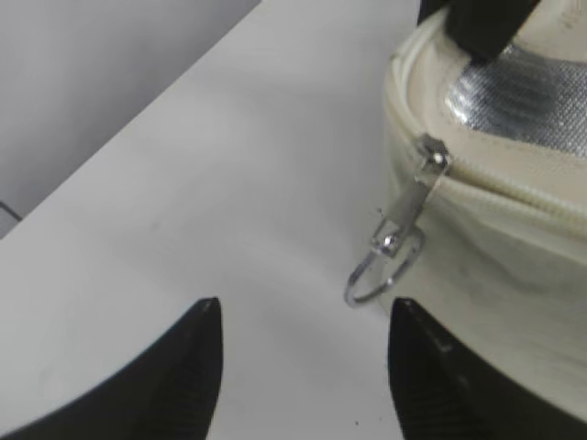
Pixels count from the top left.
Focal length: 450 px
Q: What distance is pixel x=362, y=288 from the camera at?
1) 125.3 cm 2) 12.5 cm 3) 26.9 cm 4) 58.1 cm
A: 3) 26.9 cm
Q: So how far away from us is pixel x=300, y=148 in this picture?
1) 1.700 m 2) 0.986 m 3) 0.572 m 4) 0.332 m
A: 4) 0.332 m
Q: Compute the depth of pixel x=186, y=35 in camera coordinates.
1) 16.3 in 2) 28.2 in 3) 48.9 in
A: 1) 16.3 in
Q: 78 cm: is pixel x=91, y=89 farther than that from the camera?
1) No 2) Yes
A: 1) No
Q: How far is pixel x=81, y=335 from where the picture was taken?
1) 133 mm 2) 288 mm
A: 2) 288 mm
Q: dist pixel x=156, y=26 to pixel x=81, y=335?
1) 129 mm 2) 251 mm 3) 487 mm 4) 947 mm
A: 2) 251 mm
